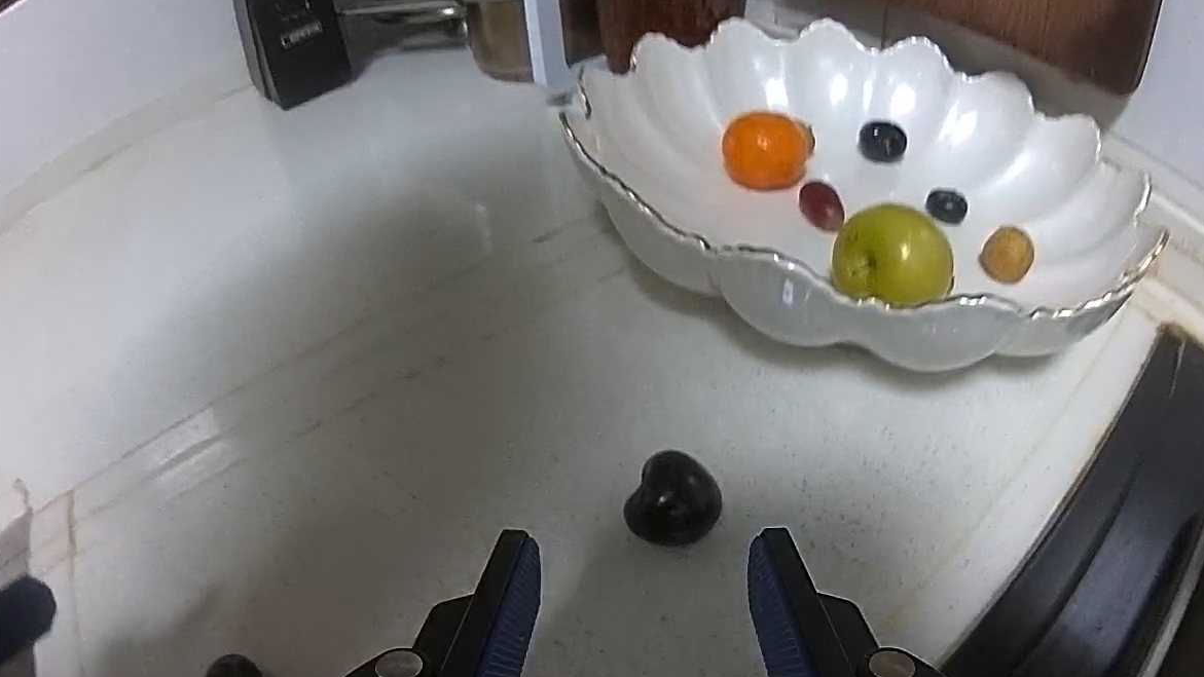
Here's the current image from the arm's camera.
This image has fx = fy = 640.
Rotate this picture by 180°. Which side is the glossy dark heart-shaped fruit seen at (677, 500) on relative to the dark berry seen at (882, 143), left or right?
Right
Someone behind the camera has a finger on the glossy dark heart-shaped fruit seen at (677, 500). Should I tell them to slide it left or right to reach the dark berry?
Right
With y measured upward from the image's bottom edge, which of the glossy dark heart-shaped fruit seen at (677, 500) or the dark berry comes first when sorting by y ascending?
The glossy dark heart-shaped fruit
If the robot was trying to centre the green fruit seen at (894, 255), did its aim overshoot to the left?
Yes
